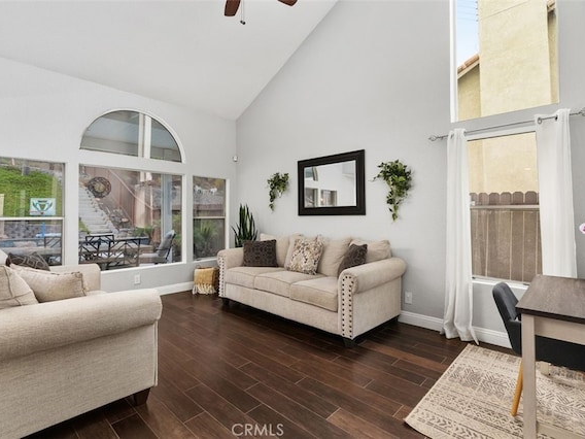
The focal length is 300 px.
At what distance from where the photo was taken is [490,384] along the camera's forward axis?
221 centimetres

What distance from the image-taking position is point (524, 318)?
1499 mm

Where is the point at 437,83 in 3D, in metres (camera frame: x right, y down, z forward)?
(1.62, -1.51, 3.37)

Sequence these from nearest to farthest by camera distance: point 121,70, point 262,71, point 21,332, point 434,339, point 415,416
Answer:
point 21,332, point 415,416, point 434,339, point 121,70, point 262,71

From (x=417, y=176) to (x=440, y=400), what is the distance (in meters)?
2.31

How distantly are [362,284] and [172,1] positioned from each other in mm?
3802

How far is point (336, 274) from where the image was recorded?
145 inches

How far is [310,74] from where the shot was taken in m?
4.65

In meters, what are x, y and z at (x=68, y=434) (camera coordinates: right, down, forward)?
(-1.28, 1.23, 1.73)

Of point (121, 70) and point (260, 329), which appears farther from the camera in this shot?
point (121, 70)

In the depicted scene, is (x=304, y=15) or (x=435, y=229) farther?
(x=304, y=15)

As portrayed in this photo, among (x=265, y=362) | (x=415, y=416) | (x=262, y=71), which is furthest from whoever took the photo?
(x=262, y=71)

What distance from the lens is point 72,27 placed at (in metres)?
3.36

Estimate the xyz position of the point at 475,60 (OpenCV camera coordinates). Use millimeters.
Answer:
(2003, -1743, 3306)

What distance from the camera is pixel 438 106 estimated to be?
336cm

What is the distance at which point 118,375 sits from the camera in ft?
6.09

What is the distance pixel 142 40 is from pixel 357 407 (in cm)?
457

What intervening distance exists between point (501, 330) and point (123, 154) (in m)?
5.20

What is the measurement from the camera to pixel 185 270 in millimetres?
5087

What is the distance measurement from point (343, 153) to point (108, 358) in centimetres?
348

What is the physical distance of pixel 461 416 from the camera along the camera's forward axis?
6.13ft

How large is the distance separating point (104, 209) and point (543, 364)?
5315 mm

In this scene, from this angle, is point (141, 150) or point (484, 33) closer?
point (484, 33)
